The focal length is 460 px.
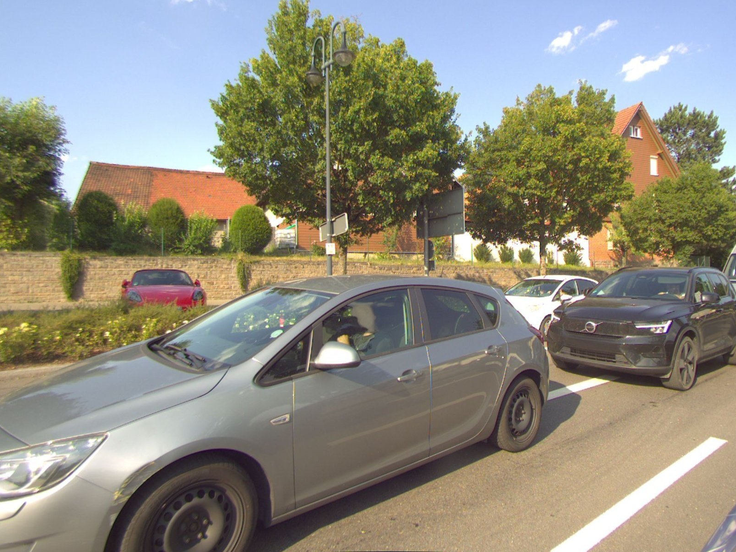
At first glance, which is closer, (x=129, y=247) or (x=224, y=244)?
(x=129, y=247)

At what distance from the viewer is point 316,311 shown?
2.76 meters

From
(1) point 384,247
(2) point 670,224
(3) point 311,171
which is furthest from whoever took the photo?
(1) point 384,247

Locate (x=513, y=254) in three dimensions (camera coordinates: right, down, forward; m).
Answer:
(9.75, -1.38, 30.18)

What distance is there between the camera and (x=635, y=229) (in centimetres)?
2415

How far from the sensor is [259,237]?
22869mm

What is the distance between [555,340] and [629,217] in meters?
21.4

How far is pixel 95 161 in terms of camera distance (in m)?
40.8

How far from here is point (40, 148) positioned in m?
19.6

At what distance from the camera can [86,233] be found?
66.8ft

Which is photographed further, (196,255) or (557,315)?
(196,255)

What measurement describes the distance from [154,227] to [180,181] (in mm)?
21802

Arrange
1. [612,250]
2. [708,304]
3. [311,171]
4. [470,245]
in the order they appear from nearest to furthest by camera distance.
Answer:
[708,304] → [311,171] → [470,245] → [612,250]

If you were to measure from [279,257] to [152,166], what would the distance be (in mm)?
25642

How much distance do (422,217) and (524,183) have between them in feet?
14.1

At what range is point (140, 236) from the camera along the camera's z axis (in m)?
22.0

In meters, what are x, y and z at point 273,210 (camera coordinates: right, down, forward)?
(-2.80, -1.89, 13.84)

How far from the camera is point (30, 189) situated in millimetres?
19472

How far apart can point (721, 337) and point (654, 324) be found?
1.97 metres

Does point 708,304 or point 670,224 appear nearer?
point 708,304

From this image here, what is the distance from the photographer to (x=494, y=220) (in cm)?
1848

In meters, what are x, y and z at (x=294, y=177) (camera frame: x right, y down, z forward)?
(-2.03, -2.64, 12.80)

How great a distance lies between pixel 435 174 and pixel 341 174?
381 centimetres
